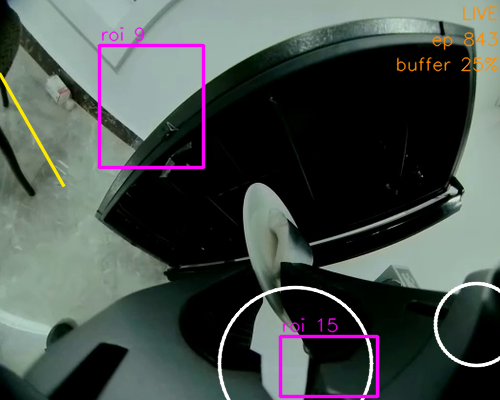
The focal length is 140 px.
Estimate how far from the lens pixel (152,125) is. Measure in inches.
20.3in.
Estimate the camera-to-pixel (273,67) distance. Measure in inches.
4.3in.
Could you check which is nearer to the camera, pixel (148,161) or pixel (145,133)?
Pixel (148,161).
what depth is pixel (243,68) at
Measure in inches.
4.5in.
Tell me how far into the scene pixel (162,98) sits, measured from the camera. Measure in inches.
17.1in.
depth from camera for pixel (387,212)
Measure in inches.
9.6in.
